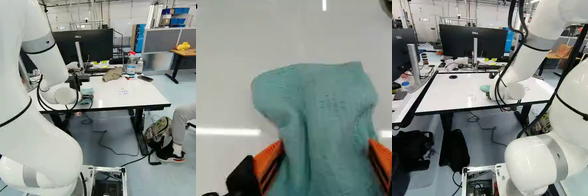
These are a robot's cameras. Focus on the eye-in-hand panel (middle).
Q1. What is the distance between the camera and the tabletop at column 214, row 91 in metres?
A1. 0.278 m

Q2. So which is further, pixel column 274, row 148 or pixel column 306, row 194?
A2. pixel column 274, row 148

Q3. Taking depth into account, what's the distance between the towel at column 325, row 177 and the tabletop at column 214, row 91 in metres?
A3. 0.224 m

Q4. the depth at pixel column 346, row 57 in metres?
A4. 0.286 m

